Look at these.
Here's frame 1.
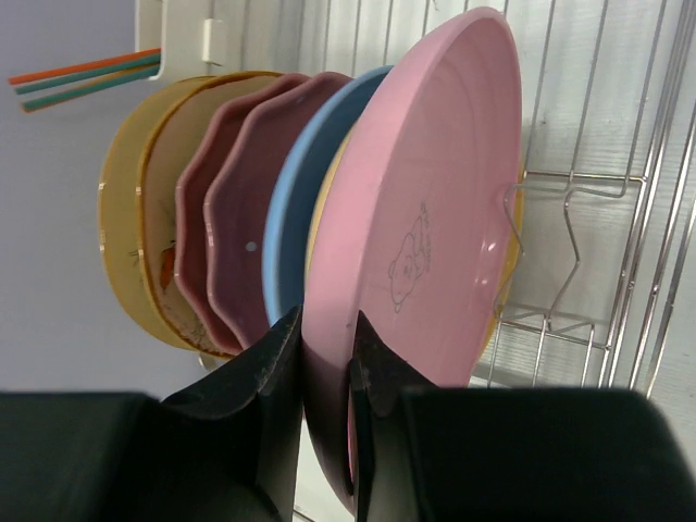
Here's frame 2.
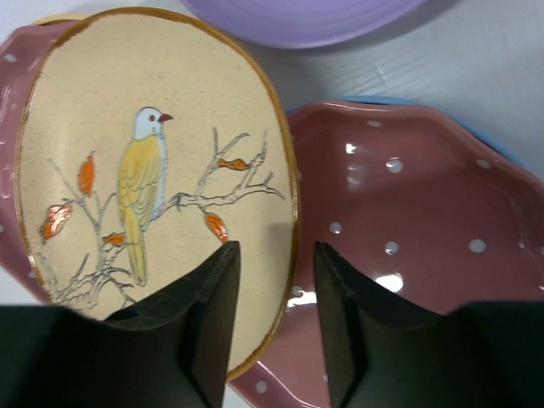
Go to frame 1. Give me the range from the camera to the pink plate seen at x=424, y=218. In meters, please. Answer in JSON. {"value_m": 0.183}
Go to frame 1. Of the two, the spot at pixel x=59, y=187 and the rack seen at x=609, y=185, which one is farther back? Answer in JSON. {"value": "spot at pixel x=59, y=187"}
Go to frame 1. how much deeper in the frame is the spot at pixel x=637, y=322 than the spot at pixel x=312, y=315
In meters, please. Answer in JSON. {"value_m": 0.180}
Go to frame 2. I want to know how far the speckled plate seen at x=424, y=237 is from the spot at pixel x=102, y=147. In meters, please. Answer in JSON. {"value_m": 0.183}
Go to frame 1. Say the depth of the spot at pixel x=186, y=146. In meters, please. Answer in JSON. {"value_m": 0.241}
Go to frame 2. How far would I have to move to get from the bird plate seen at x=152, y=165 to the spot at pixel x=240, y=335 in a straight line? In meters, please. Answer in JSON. {"value_m": 0.100}
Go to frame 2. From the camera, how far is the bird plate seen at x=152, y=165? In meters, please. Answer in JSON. {"value_m": 0.194}
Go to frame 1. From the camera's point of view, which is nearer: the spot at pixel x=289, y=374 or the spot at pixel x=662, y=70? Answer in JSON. {"value": "spot at pixel x=289, y=374"}
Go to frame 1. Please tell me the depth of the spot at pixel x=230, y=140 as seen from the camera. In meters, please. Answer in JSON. {"value_m": 0.233}
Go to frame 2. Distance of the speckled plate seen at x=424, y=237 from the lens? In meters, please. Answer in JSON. {"value_m": 0.169}
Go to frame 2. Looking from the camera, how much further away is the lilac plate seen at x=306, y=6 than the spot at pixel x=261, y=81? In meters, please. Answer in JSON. {"value_m": 0.028}
